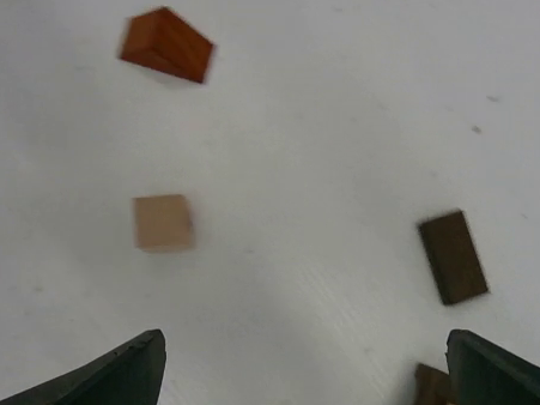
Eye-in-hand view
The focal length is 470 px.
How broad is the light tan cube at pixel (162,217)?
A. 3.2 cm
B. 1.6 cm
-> A. 3.2 cm
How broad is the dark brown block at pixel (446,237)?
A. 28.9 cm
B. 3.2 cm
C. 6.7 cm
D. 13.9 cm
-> B. 3.2 cm
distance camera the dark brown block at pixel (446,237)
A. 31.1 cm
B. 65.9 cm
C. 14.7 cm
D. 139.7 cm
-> A. 31.1 cm
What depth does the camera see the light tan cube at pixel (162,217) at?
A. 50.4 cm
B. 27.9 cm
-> B. 27.9 cm
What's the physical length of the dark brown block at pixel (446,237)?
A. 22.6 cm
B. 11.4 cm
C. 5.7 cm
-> C. 5.7 cm
